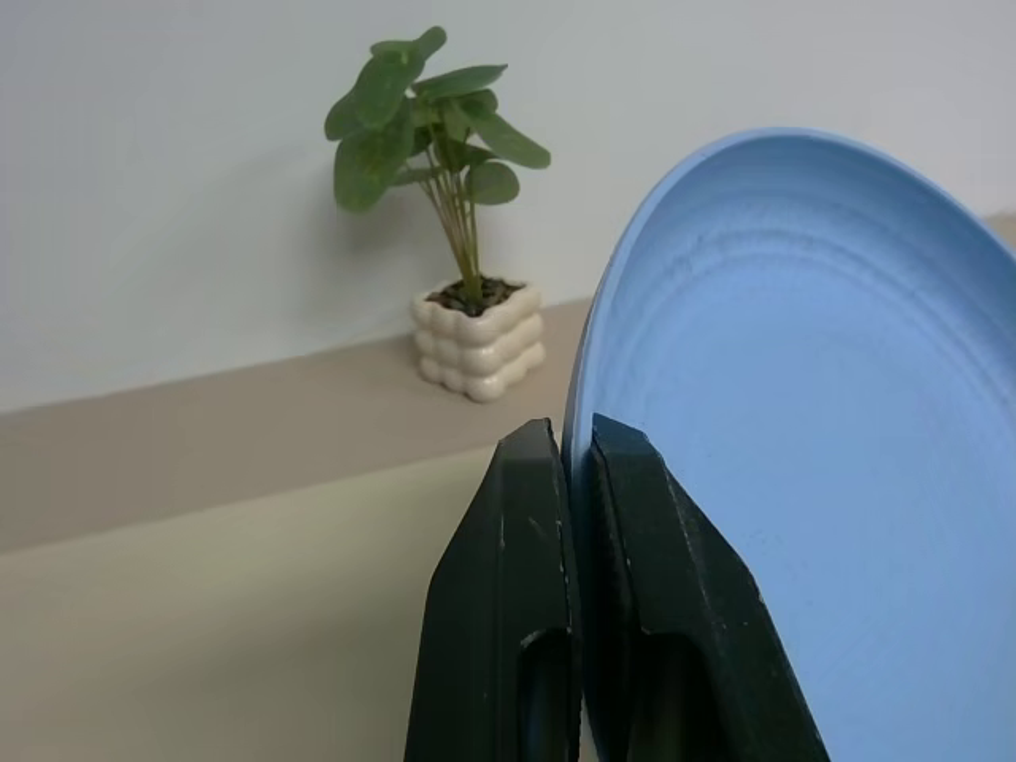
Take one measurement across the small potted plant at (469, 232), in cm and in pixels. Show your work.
Actual size ≈ 27.6 cm
Endpoints: (376, 43), (535, 365)
Size in the image = √((535 - 376)² + (365 - 43)²) = 359 px
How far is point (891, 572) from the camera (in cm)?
13.6
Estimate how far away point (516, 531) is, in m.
0.069
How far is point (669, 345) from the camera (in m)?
0.134
